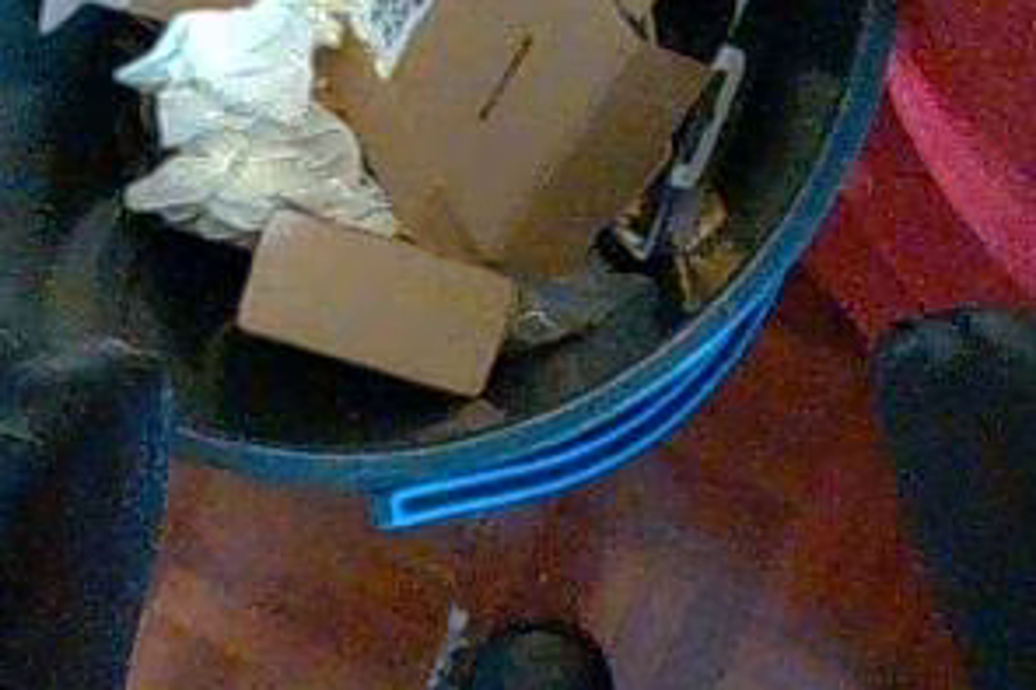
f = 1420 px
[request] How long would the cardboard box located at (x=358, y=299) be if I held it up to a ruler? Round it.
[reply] roughly 8 centimetres
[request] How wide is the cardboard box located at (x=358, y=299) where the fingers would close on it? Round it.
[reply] roughly 4 centimetres
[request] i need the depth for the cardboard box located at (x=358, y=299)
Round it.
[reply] roughly 44 centimetres
